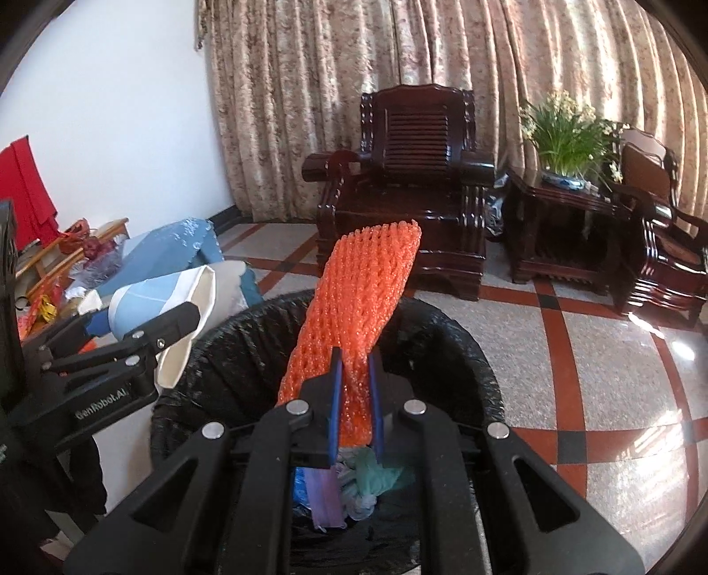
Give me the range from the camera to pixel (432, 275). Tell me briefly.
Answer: The range from the camera to pixel (432, 275) is 117.7 cm.
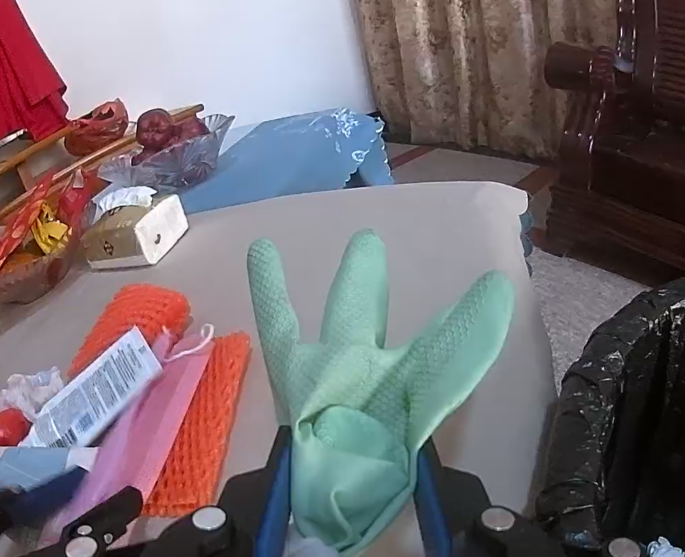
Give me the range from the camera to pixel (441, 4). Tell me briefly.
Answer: The range from the camera to pixel (441, 4) is 177.8 cm.
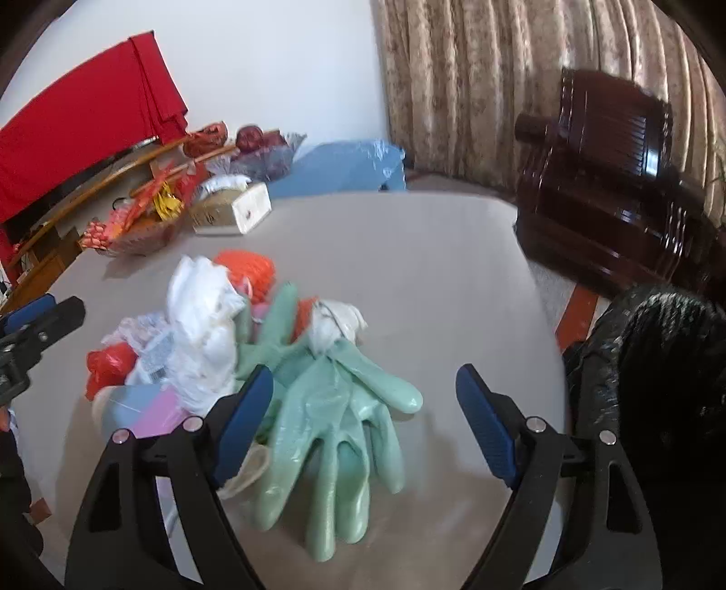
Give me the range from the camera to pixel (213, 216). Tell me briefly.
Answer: The range from the camera to pixel (213, 216) is 37.7 cm.
